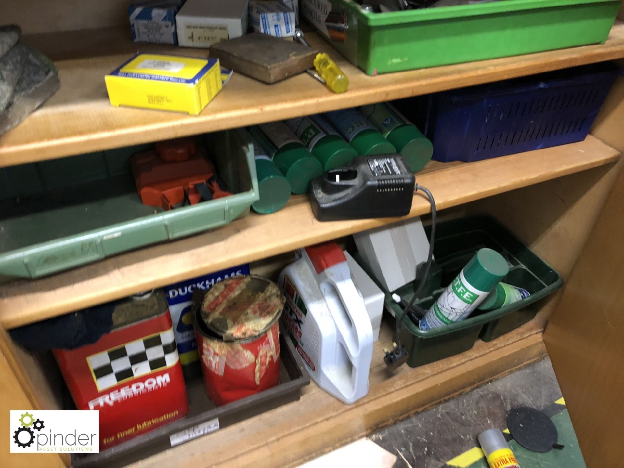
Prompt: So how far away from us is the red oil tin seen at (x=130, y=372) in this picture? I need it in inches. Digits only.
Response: 39.7

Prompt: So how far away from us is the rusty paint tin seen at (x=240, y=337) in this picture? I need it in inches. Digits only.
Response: 40.7

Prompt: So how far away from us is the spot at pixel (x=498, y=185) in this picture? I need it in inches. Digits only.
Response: 39.7

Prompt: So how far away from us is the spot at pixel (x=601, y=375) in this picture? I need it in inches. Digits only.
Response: 44.5

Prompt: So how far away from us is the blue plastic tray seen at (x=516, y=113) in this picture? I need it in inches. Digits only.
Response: 40.9

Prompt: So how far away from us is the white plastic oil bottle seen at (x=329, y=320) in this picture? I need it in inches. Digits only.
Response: 43.6

